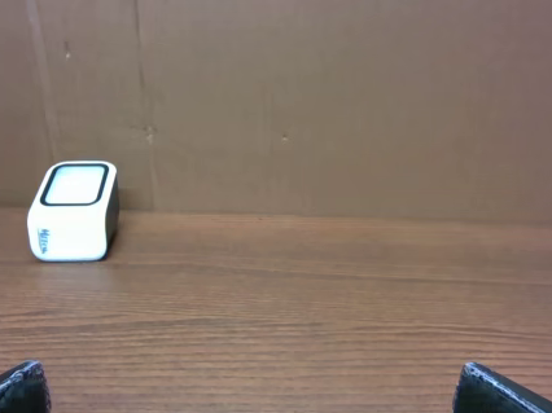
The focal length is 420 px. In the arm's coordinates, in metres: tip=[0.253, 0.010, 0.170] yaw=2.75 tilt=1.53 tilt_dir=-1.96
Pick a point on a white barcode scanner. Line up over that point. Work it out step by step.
White barcode scanner: at (75, 207)
Going straight down, the gripper lands: below the picture
Error right in the picture ≈ -0.205 m
Error up in the picture ≈ 0.378 m
Picture right, in the arm's axes = (cos(yaw), sin(yaw)) = (cos(2.75), sin(2.75)) = (-0.924, 0.382)
Picture up, in the arm's axes = (-sin(yaw), cos(yaw)) = (-0.382, -0.924)
Move = error right × picture right + error up × picture up = -0.205 × (-0.924, 0.382) + 0.378 × (-0.382, -0.924) = (0.045, -0.428) m
Target = tip + move = (0.253, 0.010) + (0.045, -0.428) = (0.298, -0.418) m
Length of the move = √(0.045² + (-0.428)²) = 0.430 m
Already lined up (within 0.02 m)? 0.430 ≥ 0.02, so no
